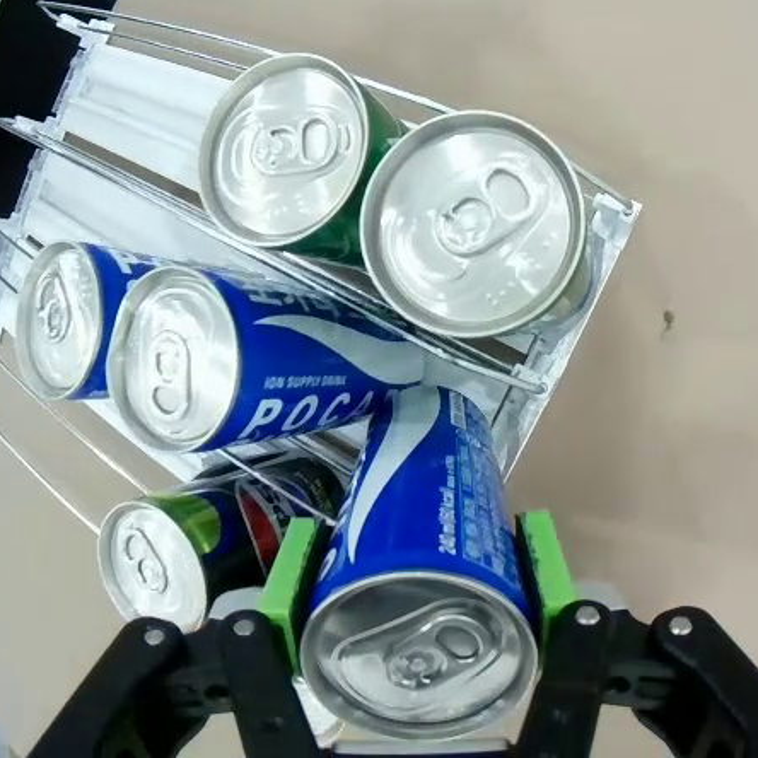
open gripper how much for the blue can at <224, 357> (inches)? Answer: Looks like 1.8 inches.
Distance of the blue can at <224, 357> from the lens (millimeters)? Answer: That's 154 millimeters.
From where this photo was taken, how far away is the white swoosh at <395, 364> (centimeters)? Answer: Approximately 23.2 centimeters.
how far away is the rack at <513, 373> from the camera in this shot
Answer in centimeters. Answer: The depth is 26.8 centimeters.
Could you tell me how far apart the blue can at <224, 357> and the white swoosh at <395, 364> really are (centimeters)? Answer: Approximately 8.8 centimeters.
